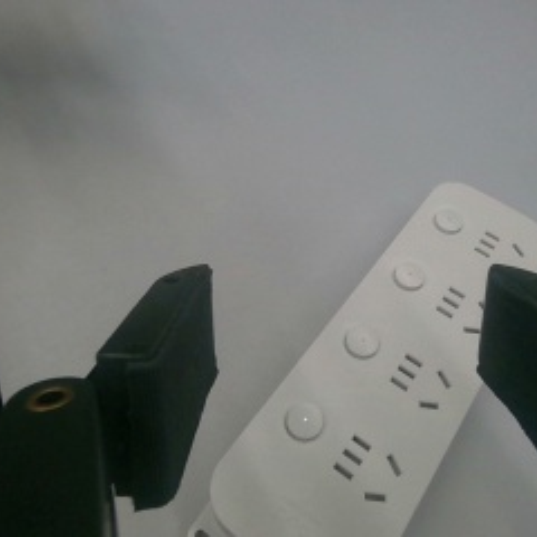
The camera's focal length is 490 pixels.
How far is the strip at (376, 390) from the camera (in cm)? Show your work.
Physical size ≈ 6.7 cm
Edge pixels: (314, 342), (448, 446)
Size in pixels = √((448 - 314)² + (446 - 342)²) = 170 px
Distance from the camera = focal length × physical size / size in pixels = 490 × 6.7 / 170 = 19.3 cm
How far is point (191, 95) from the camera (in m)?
0.340
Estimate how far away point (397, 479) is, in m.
0.180
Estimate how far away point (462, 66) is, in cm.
39.1
